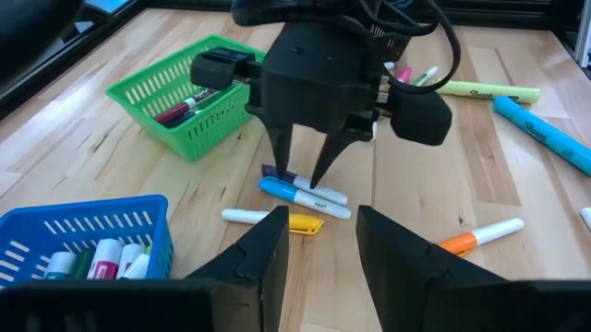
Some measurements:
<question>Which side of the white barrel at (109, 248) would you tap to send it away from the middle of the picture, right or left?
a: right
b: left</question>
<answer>a: right</answer>
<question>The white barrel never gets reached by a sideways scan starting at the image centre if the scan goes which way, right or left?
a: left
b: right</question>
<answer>b: right</answer>
